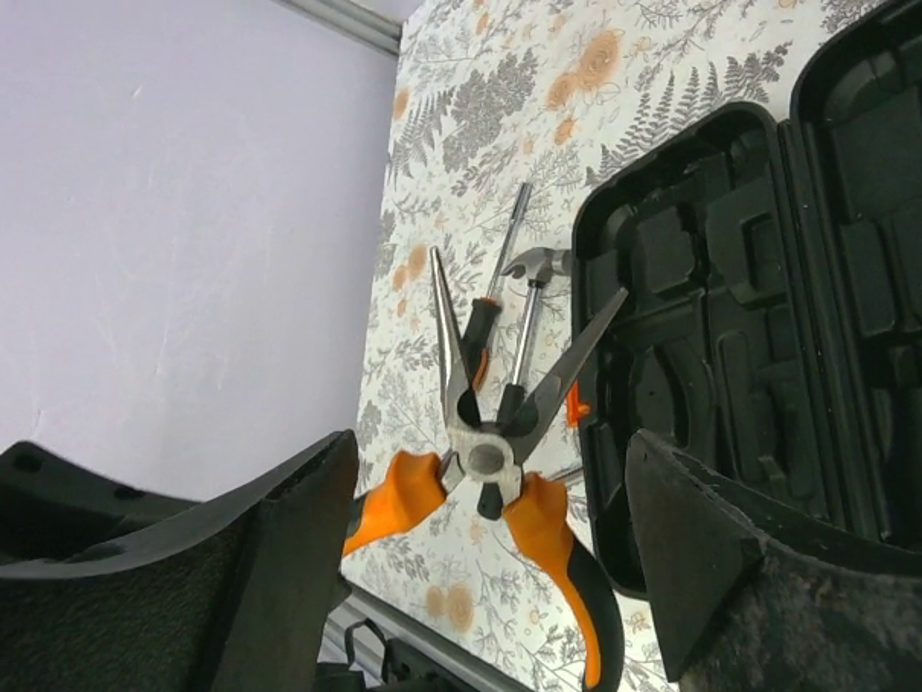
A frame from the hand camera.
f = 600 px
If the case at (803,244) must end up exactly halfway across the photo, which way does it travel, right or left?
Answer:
Left.
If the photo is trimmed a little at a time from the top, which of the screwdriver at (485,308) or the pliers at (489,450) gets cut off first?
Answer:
The screwdriver.
